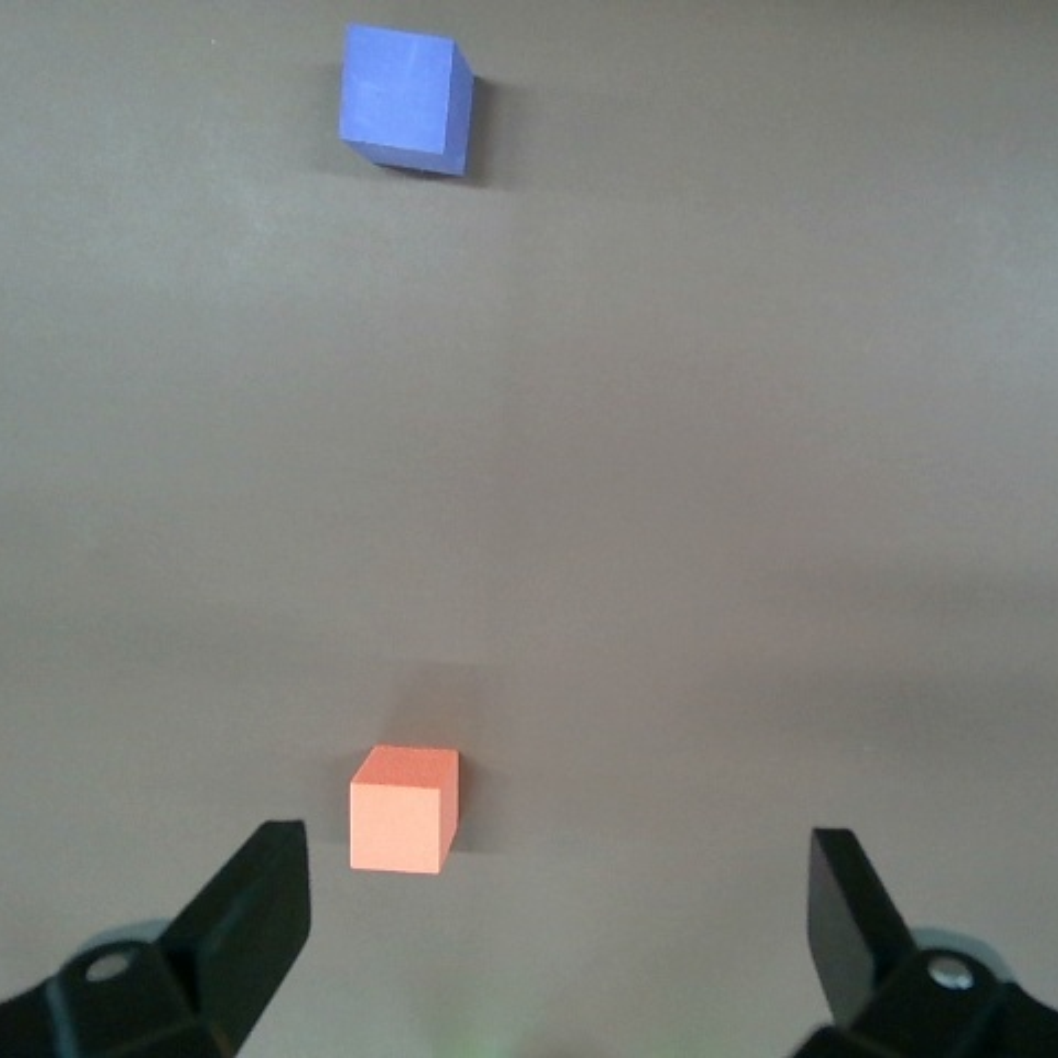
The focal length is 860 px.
> How wide does the hand have to open to take the orange block @ x=404, y=812? No need to be exact.
Roughly 0.07 m.
> Give an estimate of the distance between the orange block @ x=404, y=812 and the purple block @ x=404, y=100. No need to be exact.
Roughly 0.43 m.
> I need to know which of the purple block @ x=404, y=100 and the orange block @ x=404, y=812 is farther from the camera.
The orange block.
